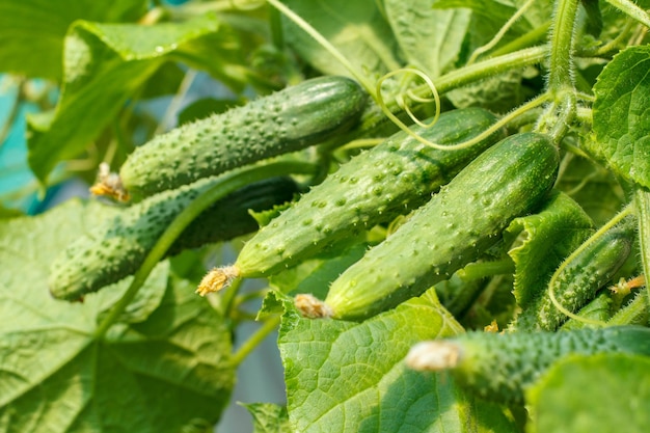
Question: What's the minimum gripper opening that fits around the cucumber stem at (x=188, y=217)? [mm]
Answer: 5

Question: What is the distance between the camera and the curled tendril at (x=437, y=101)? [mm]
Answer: 395

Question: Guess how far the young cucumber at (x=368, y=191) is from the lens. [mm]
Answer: 384

